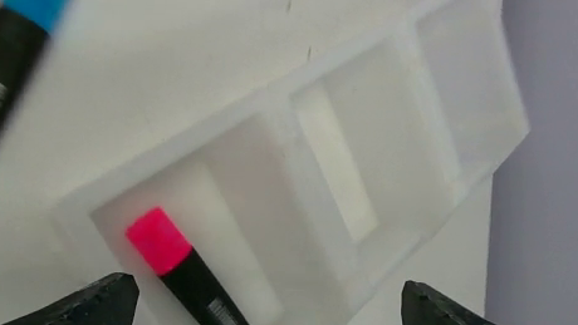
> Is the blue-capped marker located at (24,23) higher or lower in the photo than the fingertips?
In the photo, the blue-capped marker located at (24,23) appears higher than the fingertips.
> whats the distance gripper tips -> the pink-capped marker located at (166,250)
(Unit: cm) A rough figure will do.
approx 15 cm
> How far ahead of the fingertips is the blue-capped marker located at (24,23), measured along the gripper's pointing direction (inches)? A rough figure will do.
Roughly 6 in ahead of the tips.
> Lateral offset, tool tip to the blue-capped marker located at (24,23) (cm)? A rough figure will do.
Something like 12 cm to the left.
